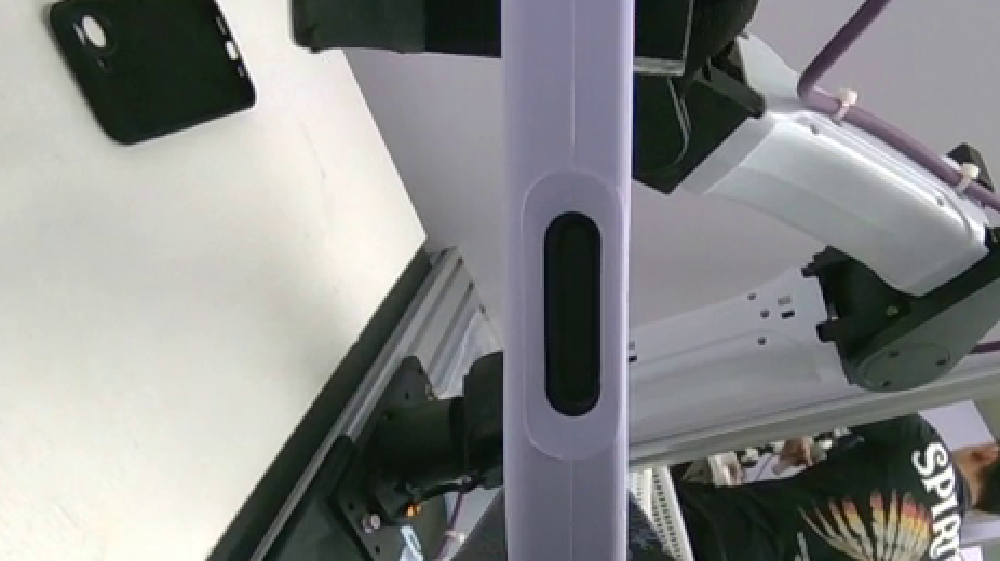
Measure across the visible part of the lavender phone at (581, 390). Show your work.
Real size ≈ 1.1 cm
Edge pixels: (506, 390), (627, 390)
Size in pixels = 627 − 506 = 121 px
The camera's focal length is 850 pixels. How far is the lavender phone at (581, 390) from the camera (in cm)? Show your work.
Depth = focal length × real size / size in pixels = 850 × 1.1 / 121 = 7.7 cm
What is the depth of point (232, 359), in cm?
49.7
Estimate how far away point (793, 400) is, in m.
0.93
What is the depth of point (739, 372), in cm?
53.0
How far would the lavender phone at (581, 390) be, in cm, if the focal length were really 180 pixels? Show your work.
Depth = focal length × real size / size in pixels = 180 × 1.1 / 121 = 1.6 cm
